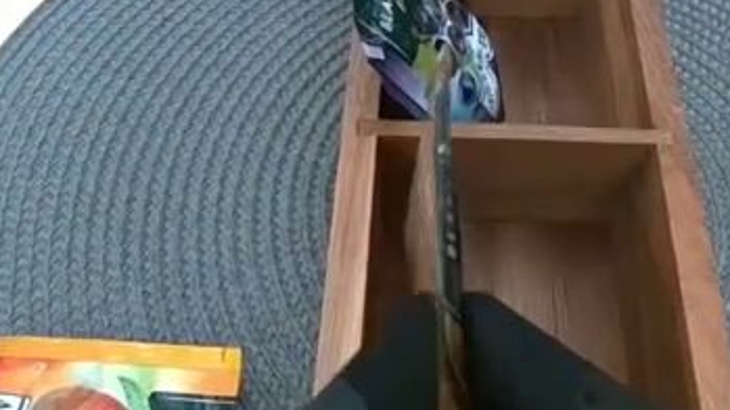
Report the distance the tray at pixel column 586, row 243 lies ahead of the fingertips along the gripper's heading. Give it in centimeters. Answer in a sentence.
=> Looking down the gripper's axis, the fingertips are behind the tray at pixel column 586, row 243 by 7.7 centimeters.
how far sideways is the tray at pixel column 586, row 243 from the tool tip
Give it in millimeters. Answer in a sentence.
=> Measured sideways from the fingers, the position of the tray at pixel column 586, row 243 is 44 millimeters to the right.
